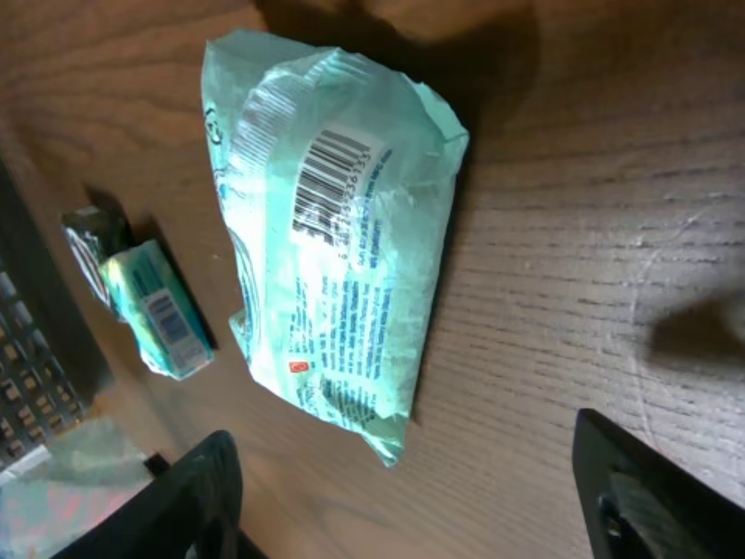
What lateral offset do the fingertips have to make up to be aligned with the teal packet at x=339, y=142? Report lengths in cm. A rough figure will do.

1 centimetre to the left

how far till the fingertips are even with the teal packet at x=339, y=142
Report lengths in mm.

30 millimetres

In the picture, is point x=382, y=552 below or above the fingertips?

below

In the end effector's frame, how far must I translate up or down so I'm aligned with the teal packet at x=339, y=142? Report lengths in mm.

54 millimetres up

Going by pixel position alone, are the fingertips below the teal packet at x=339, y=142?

yes

